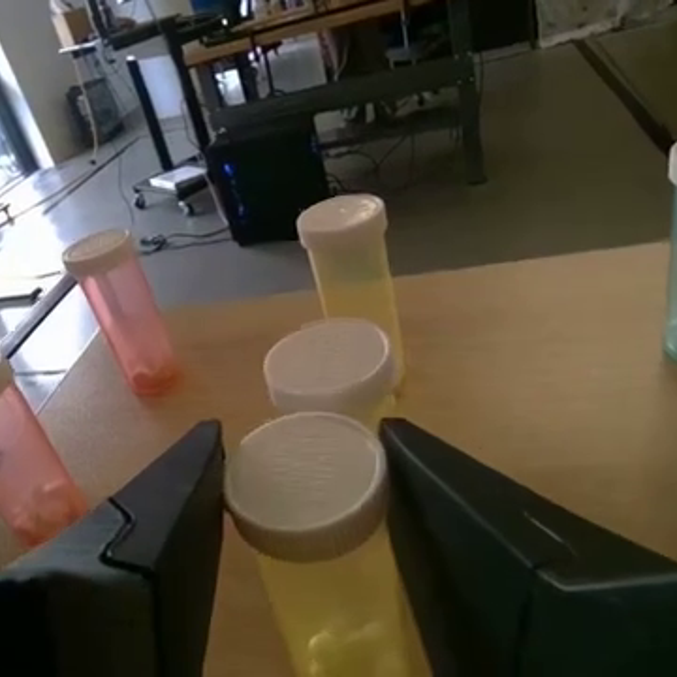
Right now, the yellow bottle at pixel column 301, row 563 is two centimetres from the gripper tips.
